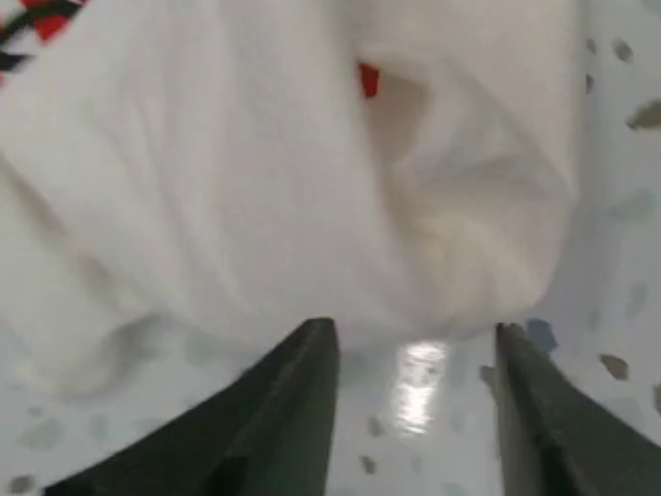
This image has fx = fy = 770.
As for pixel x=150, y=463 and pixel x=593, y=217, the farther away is pixel x=593, y=217.
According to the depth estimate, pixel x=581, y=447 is 8cm from the camera.
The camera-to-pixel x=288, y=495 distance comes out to 11cm.
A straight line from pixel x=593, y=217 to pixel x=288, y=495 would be 22cm long.
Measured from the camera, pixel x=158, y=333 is 35cm away.
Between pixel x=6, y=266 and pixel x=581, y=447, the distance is 28cm.
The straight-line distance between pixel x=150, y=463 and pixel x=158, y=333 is 27cm.
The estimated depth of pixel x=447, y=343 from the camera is 31cm.
